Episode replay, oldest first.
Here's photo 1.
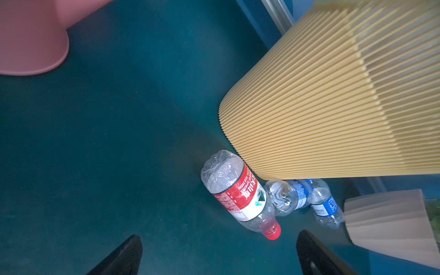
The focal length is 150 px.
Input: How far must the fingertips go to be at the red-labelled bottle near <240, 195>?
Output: roughly 4.3 inches
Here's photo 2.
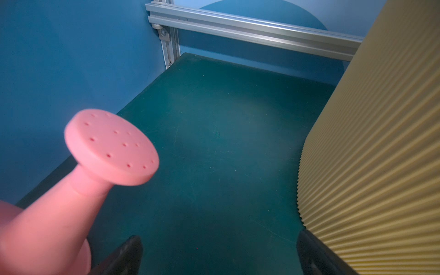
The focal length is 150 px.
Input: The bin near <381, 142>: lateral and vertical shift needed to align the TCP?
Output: right by 4.0 inches, then up by 2.0 inches
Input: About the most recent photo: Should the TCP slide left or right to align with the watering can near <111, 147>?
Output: left
